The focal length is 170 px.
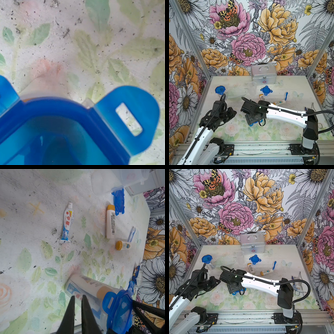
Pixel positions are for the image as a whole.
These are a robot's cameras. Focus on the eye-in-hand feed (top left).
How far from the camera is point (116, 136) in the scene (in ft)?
0.309

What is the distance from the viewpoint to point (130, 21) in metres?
0.242

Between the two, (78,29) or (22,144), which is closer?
(22,144)

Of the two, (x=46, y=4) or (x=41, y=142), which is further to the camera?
(x=46, y=4)

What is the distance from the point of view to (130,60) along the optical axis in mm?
250

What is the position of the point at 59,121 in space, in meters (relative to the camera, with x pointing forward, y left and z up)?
(0.088, 0.012, -0.019)

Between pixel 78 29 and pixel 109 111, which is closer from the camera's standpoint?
pixel 109 111

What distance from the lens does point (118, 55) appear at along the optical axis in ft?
0.804

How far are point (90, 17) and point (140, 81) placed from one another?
105 mm

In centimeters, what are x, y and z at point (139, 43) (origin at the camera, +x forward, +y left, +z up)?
(24.9, -7.2, 4.9)

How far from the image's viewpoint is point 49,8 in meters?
0.216

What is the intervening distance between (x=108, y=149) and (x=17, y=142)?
0.047 meters

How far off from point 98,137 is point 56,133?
21 mm

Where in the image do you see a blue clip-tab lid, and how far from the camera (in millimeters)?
[49, 156], 88 millimeters

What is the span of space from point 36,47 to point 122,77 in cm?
12.2

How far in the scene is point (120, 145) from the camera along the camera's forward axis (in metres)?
0.095

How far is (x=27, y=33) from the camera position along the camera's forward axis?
8.41 inches

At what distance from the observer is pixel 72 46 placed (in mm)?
230
